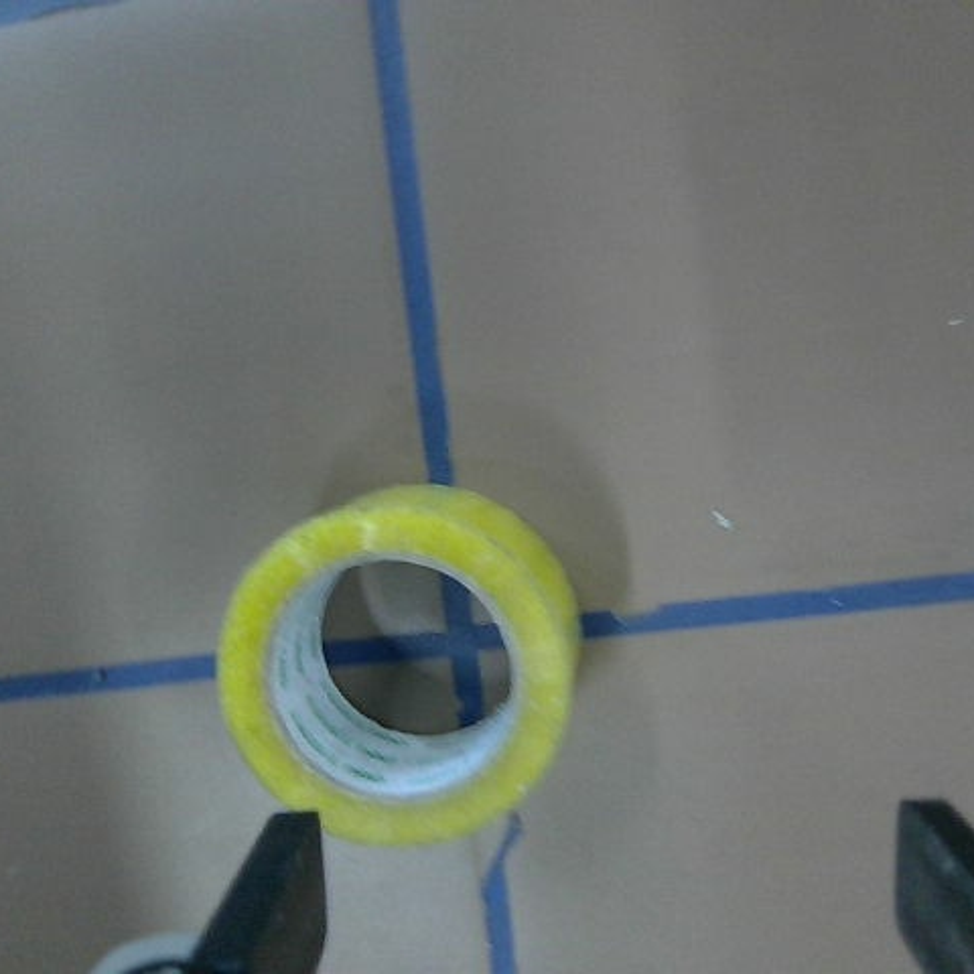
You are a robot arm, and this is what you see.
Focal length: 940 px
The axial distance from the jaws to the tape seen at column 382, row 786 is 5.6in.
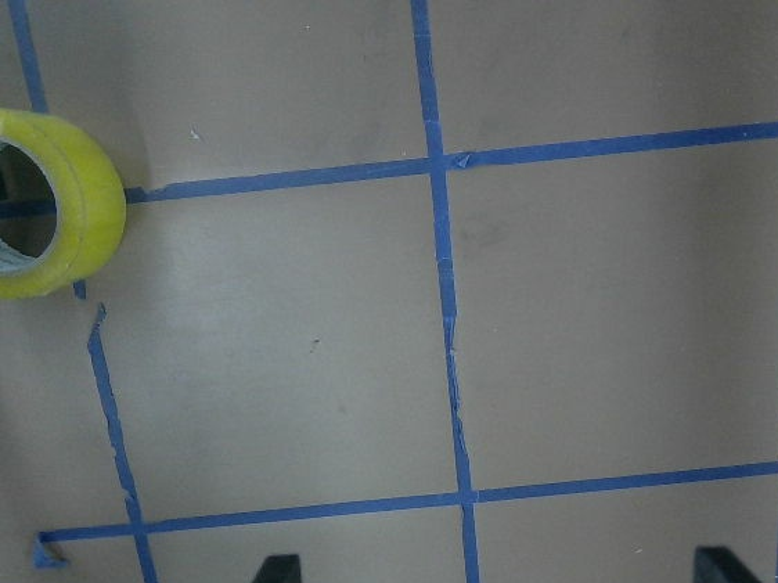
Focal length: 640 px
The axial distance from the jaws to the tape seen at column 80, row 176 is 9.0in.
